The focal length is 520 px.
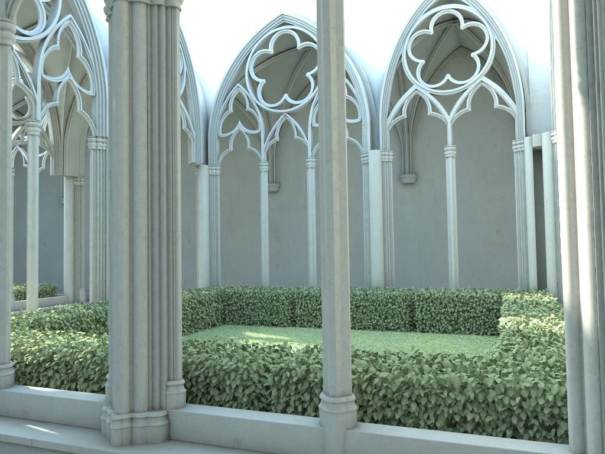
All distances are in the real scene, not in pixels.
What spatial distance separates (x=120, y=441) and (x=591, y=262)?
11.4 ft

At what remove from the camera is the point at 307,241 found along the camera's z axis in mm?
17321

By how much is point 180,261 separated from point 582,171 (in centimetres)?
294

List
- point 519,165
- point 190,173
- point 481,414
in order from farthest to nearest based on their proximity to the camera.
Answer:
point 190,173 → point 519,165 → point 481,414

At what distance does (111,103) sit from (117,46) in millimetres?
478

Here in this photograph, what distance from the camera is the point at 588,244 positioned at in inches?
119

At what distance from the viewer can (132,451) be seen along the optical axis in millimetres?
3864

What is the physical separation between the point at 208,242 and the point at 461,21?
317 inches

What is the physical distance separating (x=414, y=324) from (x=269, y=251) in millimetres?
7590

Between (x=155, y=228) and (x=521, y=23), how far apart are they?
11070 millimetres

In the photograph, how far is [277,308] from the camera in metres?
12.1

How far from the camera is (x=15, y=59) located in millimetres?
8472

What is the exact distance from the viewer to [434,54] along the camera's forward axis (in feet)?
48.2

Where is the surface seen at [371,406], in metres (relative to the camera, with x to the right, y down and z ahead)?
(0.52, 1.36, 3.97)

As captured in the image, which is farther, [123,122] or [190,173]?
[190,173]

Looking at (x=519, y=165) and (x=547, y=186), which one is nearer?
(x=547, y=186)

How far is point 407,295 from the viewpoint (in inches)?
430

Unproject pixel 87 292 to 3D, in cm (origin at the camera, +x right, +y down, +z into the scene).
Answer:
(-843, 256, 2057)

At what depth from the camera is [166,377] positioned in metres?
4.14

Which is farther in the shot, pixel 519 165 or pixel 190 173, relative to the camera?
pixel 190 173

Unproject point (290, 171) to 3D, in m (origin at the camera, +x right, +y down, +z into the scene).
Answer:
(-0.41, -1.88, 17.63)

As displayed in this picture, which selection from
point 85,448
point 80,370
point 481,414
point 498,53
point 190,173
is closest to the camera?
point 481,414

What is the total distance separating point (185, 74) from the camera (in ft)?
42.5
